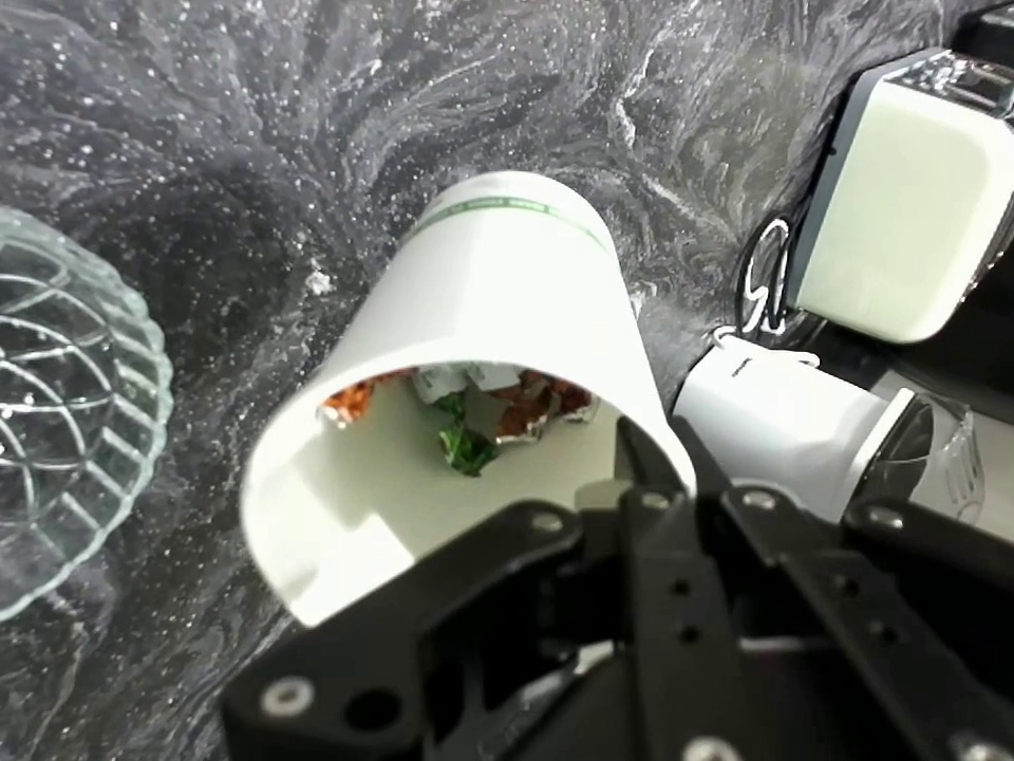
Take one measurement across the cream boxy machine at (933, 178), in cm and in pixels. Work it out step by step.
Physical span ≈ 31.9 cm
Opposite edges: (871, 336), (980, 61)
Apparent span = √((980 - 871)² + (336 - 61)²) = 296 px
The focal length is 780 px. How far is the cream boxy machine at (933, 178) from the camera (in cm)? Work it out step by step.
Depth = focal length × physical span / apparent span = 780 × 31.9 / 296 = 84.1 cm
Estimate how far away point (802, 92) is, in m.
0.683
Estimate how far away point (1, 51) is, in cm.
21.2
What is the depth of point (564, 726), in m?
0.083
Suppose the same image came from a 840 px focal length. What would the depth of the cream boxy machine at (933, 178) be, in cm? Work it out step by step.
Depth = focal length × physical span / apparent span = 840 × 31.9 / 296 = 90.5 cm
